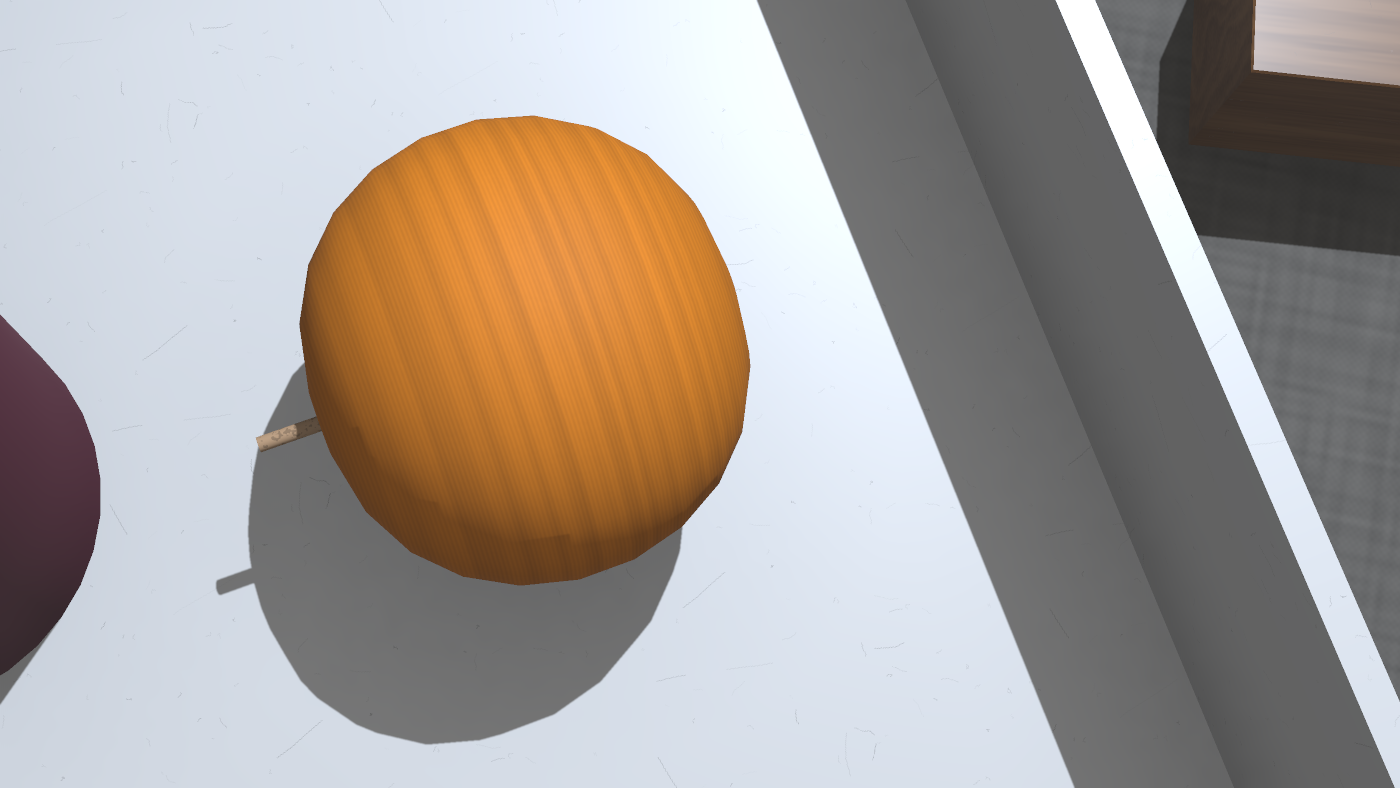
**Question:** depth from camera for pixel x=595, y=584
Give it in inches.
**Answer:** 15.3 in.

**Question:** How far into the scene is pixel x=613, y=235, counting from the camera? Give it in inches.
**Answer:** 12.9 in.

**Question:** Work out how far pixel x=198, y=31 is from the camera's viewpoint. Give it in inches.
**Answer:** 15.9 in.

**Question:** Pixel x=939, y=392 to pixel x=1272, y=125, how far? Give it in inches.
**Answer:** 3.0 in.

**Question:** Any idea how far pixel x=1087, y=633 is from pixel x=613, y=235? Give it in inches.
**Answer:** 4.8 in.

**Question:** What distance is pixel x=285, y=567 from the camera at? Give it in inches.
**Answer:** 15.1 in.

**Question:** What depth would a depth sensor at the camera report for pixel x=1087, y=633? Give it in inches.
**Answer:** 15.4 in.

